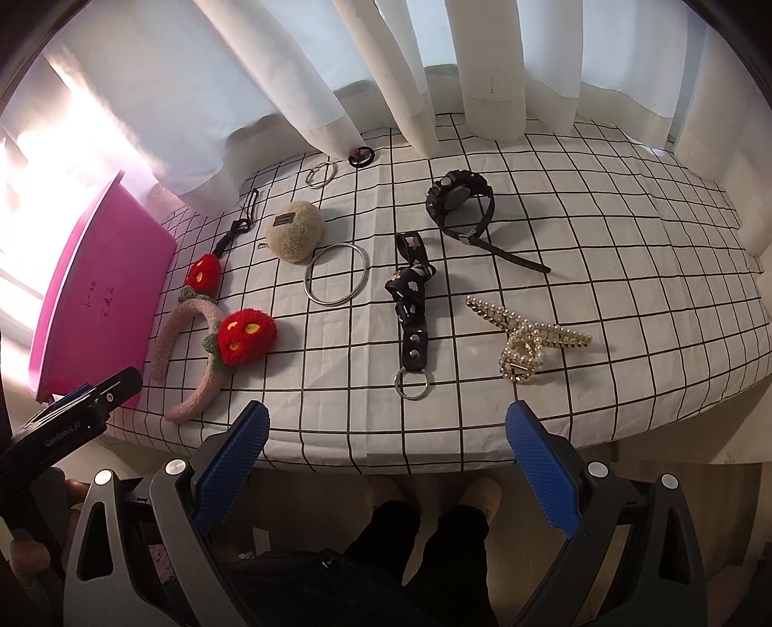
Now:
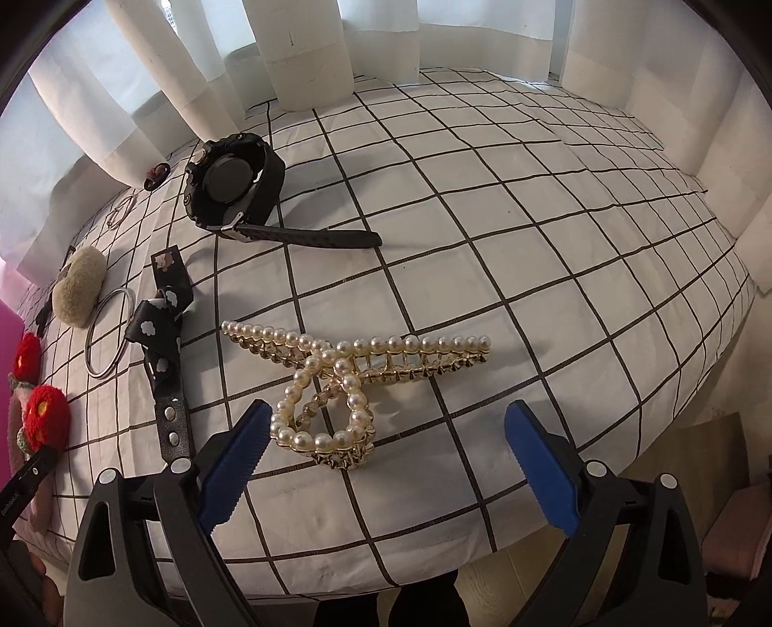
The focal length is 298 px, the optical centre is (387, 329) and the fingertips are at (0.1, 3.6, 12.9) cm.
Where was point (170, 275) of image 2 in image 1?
[417, 253]
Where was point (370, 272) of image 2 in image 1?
[541, 286]
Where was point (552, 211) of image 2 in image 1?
[639, 273]
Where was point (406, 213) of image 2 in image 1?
[561, 255]
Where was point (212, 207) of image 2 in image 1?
[442, 212]
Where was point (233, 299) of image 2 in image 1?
[460, 280]
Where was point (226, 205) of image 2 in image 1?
[447, 211]
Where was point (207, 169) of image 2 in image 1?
[449, 190]
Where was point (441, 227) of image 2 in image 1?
[578, 269]
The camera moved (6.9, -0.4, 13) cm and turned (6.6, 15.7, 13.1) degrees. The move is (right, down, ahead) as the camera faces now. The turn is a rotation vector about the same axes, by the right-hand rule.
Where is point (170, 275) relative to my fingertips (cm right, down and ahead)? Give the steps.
Same point in image 1: (417, 253)
Lens distortion: too large to triangulate
Depth by eye ≈ 13.7 cm
Right of the camera ≈ -12.7 cm
Down from the camera ≈ -3.2 cm
From the fingertips = (right, down, depth) − fingertips = (-12.7, -3.2, 13.7) − (0.1, 3.6, 12.9) = (-12.8, -6.8, 0.8) cm
Between the fingers? no
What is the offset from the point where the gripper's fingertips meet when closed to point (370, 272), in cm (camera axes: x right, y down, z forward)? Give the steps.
Same point in image 1: (541, 286)
Lens distortion: too large to triangulate
Depth by eye ≈ 14.5 cm
Right of the camera = (x − centre x) × depth ÷ focal length = (370 − 387) × 14.5 ÷ 298 = -0.8 cm
Down from the camera = (y − centre y) × depth ÷ focal length = (272 − 329) × 14.5 ÷ 298 = -2.8 cm
From the fingertips = (right, down, depth) − fingertips = (-0.8, -2.8, 14.5) − (0.1, 3.6, 12.9) = (-0.9, -6.4, 1.6) cm
Between the fingers? no
